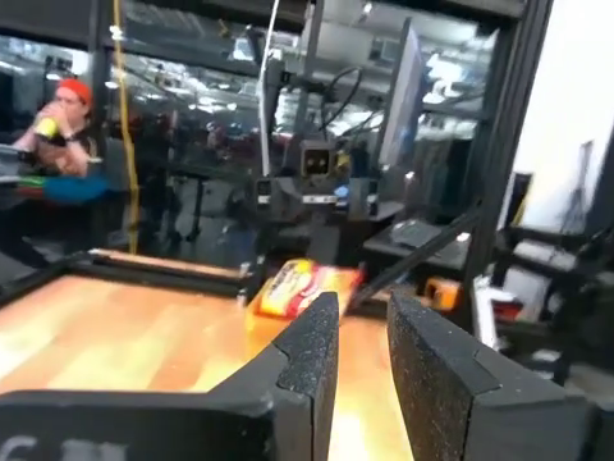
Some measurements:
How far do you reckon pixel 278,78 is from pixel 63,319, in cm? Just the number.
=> 91.0
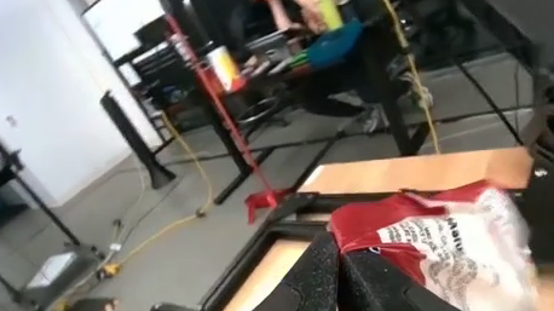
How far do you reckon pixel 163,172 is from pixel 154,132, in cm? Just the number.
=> 105.2
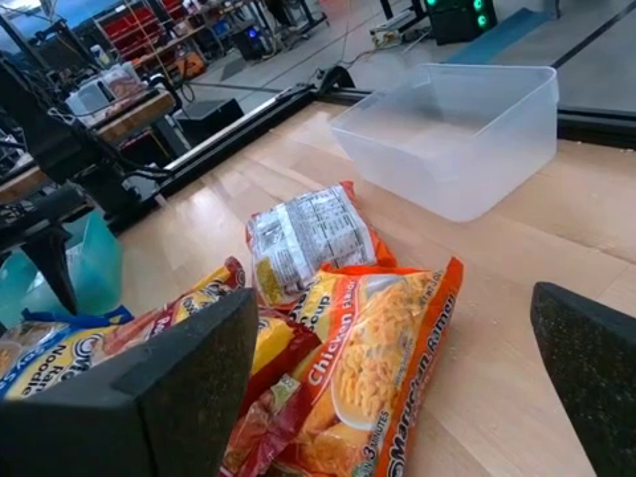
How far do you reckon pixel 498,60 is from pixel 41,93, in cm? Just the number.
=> 291.3
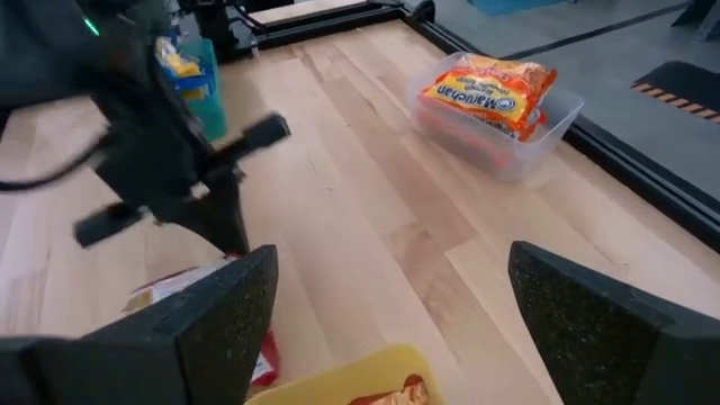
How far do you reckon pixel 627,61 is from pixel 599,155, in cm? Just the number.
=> 253.9
